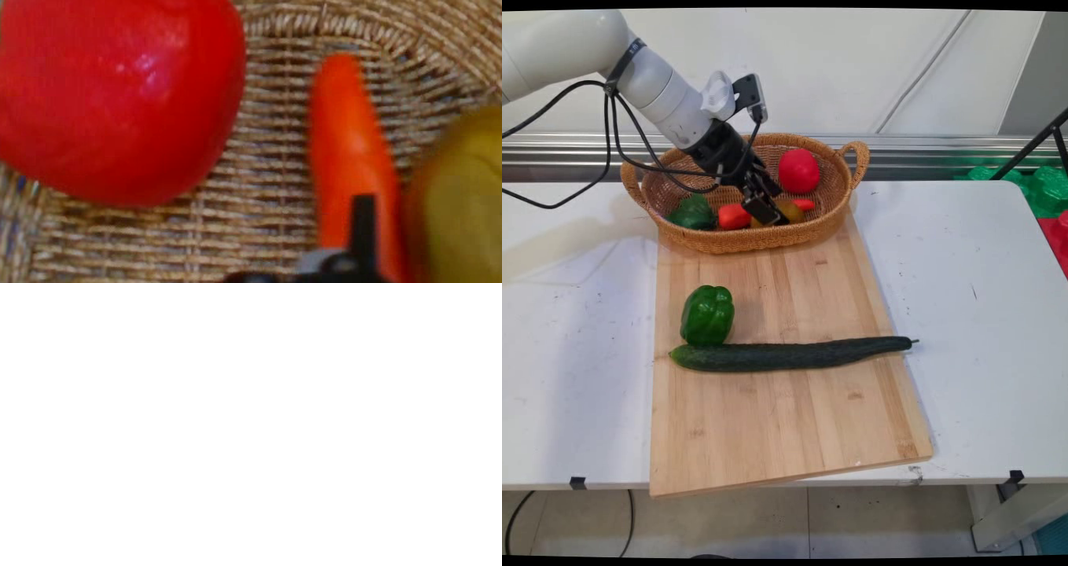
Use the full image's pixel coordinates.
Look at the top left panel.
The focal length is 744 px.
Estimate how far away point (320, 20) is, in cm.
27.6
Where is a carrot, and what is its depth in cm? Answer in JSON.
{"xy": [347, 146], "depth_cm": 23.6}
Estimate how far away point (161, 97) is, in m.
0.203
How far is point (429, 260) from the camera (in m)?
0.195
